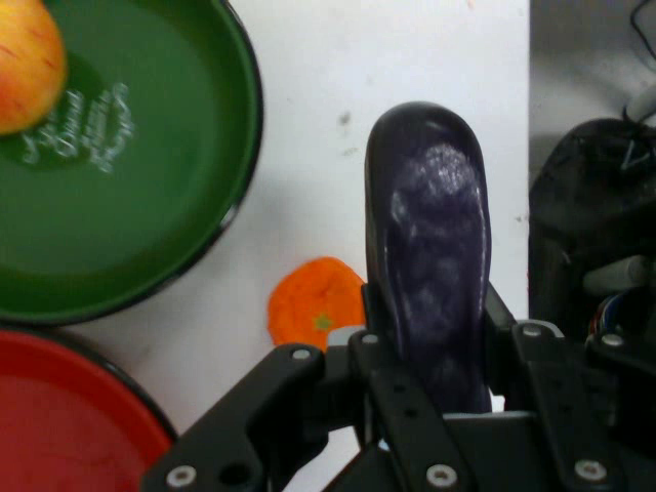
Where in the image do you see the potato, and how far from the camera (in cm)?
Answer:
no potato in view
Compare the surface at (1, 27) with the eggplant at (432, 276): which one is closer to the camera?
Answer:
the eggplant at (432, 276)
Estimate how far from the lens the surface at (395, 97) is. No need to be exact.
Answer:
36 cm
